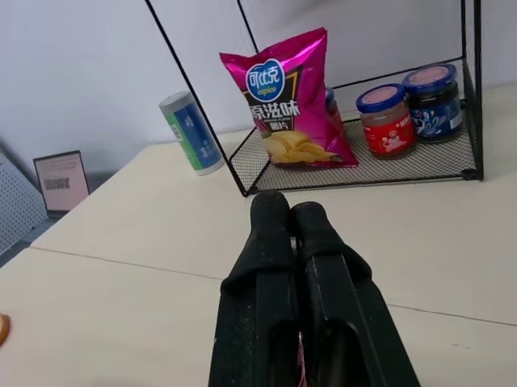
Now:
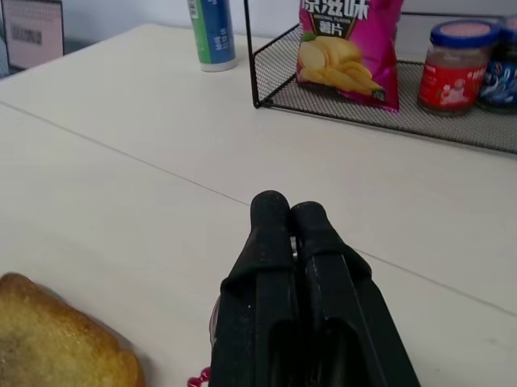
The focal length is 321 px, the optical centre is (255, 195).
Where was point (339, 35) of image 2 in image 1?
[287, 129]
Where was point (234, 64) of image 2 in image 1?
[221, 164]
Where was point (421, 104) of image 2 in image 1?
[373, 154]
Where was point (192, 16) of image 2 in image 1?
[178, 139]
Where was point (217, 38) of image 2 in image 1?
[202, 148]
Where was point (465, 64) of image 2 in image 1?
[390, 119]
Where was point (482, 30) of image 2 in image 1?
[391, 92]
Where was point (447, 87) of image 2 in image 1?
[384, 139]
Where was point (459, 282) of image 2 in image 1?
[425, 303]
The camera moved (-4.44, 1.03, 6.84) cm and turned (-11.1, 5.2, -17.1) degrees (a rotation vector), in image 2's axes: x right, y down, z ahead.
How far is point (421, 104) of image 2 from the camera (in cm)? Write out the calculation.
In image 1: (373, 154)
Lens distortion: small
Corrected for the turn = (373, 154) rotated by (11.1, -5.2, 17.1) degrees = (361, 125)
Shift in x = 361 − 421 = -60 px
Pixels from centre = 361 − 255 = 106 px
Depth = (focal length × move right − pixels from centre × move ahead) ÷ shift = (321 × (-4.44) − 106 × 6.84) ÷ (-60) = (-1425.24 − 725.04) ÷ (-60) = -2150.28 ÷ (-60) = 35.8 cm
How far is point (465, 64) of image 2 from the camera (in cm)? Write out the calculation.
In image 1: (390, 119)
Lens distortion: small
Corrected for the turn = (390, 119) rotated by (11.1, -5.2, 17.1) degrees = (389, 95)
Shift in x = 389 − 465 = -76 px
Pixels from centre = 389 − 255 = 134 px
Depth = (focal length × move right − pixels from centre × move ahead) ÷ shift = (321 × (-4.44) − 134 × 6.84) ÷ (-76) = (-1425.24 − 916.56) ÷ (-76) = -2341.8 ÷ (-76) = 30.8 cm
